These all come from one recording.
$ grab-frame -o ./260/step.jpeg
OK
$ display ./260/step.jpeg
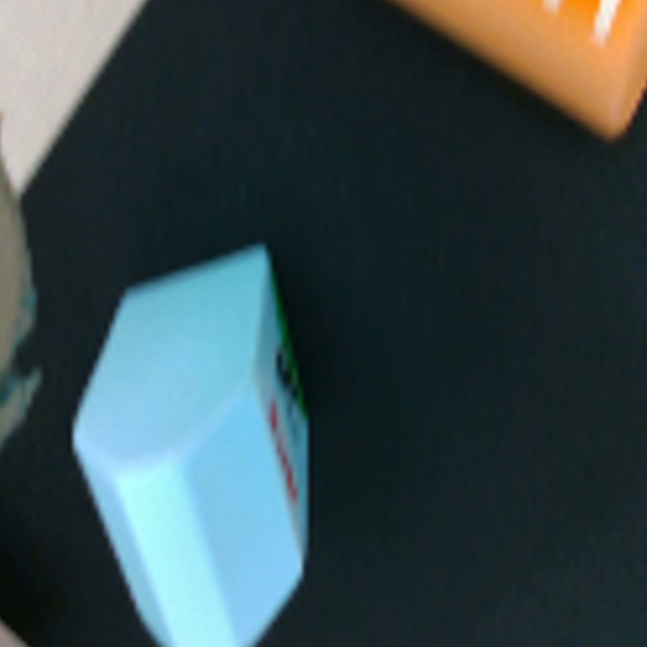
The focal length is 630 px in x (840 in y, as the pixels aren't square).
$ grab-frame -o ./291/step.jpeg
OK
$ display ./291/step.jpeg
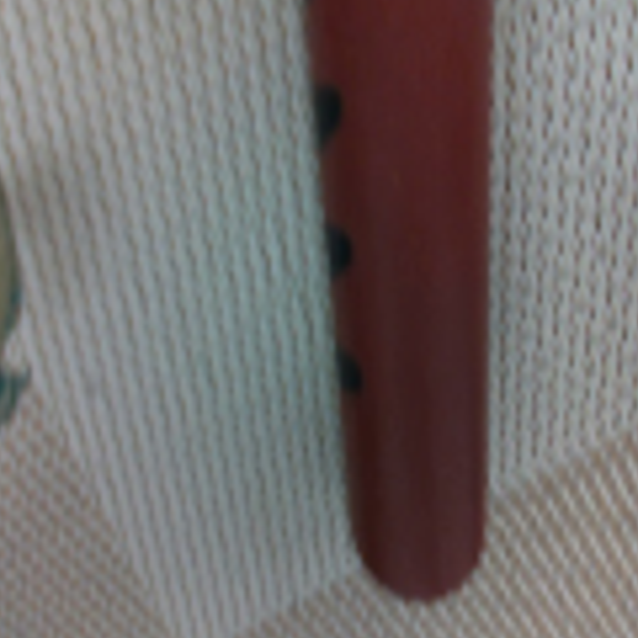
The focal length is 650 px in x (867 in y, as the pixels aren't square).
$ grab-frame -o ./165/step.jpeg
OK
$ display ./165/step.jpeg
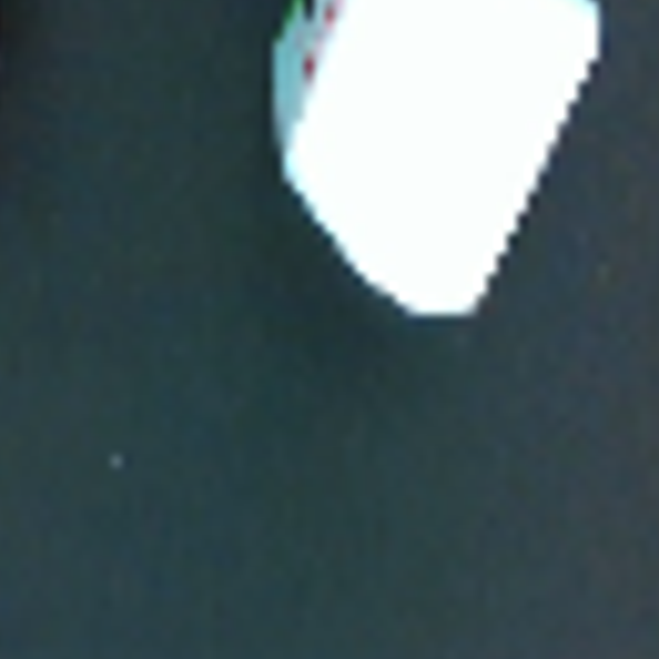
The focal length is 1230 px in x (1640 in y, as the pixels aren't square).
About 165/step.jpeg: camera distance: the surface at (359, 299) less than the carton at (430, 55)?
No.
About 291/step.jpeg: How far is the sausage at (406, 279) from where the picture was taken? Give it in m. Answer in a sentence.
In camera coordinates, the sausage at (406, 279) has a depth of 0.070 m.
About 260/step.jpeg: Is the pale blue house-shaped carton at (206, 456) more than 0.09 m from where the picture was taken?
Yes.
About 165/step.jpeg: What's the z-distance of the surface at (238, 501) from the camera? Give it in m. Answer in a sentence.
The surface at (238, 501) has a depth from the camera of 0.328 m.
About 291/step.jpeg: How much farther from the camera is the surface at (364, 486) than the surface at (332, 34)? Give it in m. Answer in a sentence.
Relative to the surface at (332, 34), the surface at (364, 486) is further back by 0.022 m.
